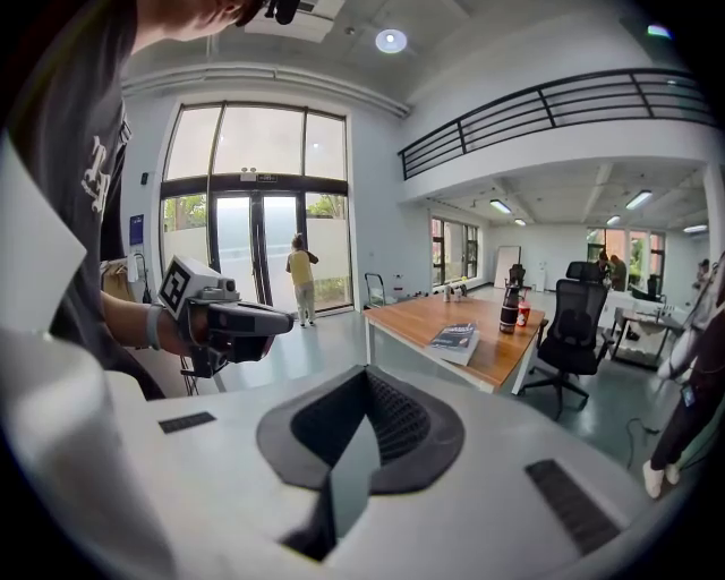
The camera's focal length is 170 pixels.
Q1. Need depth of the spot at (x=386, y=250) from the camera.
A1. 3675 millimetres

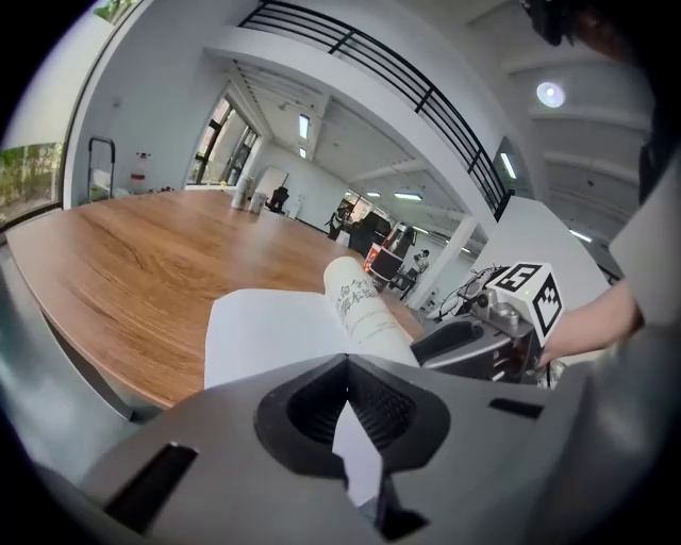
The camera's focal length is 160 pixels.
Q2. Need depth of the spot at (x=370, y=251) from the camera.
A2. 708 millimetres

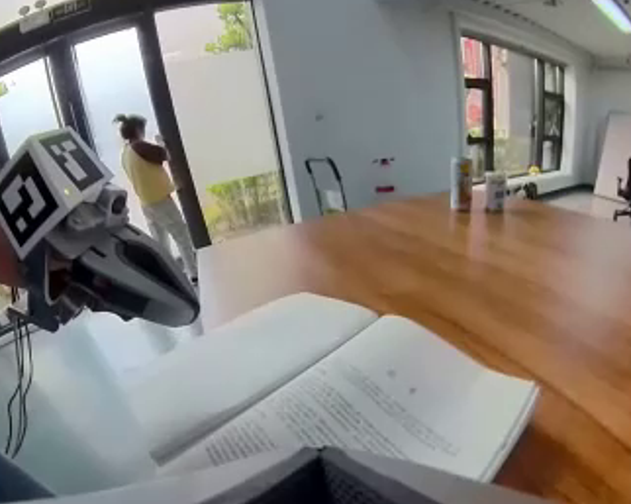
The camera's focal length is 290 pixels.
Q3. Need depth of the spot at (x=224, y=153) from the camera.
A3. 2866 millimetres

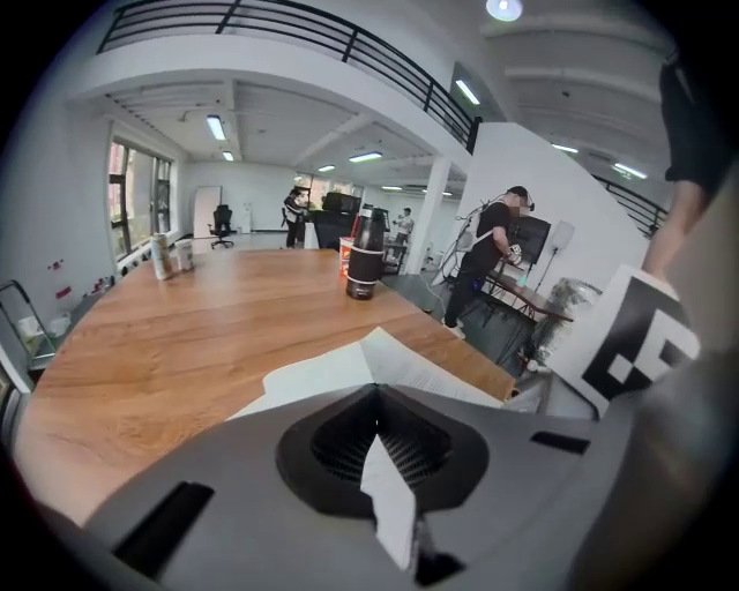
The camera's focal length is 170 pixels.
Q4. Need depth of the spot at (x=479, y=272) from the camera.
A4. 1391 millimetres

